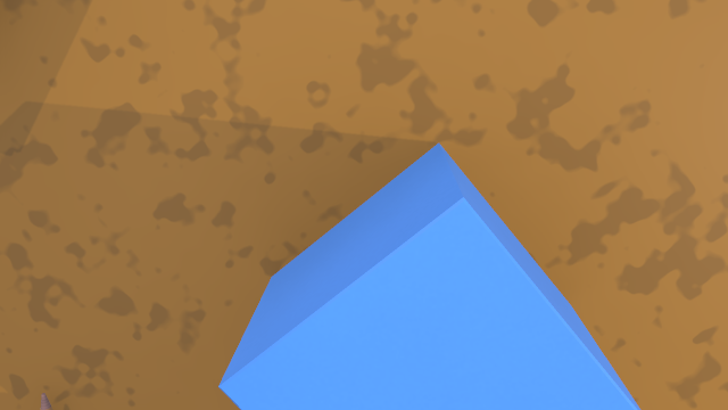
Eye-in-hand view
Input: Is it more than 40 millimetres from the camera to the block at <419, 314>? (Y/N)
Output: Y
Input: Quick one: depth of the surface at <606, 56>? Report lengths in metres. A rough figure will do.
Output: About 0.12 metres
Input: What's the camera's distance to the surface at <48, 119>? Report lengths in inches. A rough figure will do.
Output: About 5 inches
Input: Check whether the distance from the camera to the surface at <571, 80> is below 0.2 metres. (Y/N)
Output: Y
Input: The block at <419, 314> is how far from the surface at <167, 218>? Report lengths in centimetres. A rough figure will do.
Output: About 7 centimetres
